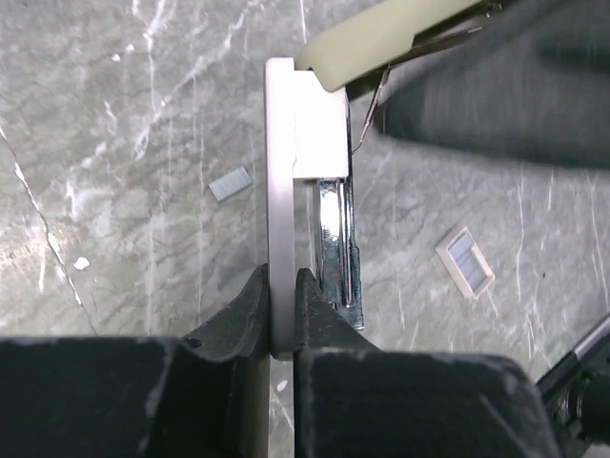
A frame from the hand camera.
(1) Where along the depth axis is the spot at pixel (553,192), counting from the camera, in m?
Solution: about 0.385 metres
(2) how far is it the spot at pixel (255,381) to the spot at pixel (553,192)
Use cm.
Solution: about 40.7 centimetres
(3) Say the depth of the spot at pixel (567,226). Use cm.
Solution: about 39.0 centimetres
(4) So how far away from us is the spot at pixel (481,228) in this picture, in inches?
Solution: about 13.2 inches
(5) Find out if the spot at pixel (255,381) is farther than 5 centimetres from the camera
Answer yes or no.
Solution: yes
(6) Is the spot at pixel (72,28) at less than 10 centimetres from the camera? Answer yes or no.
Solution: no
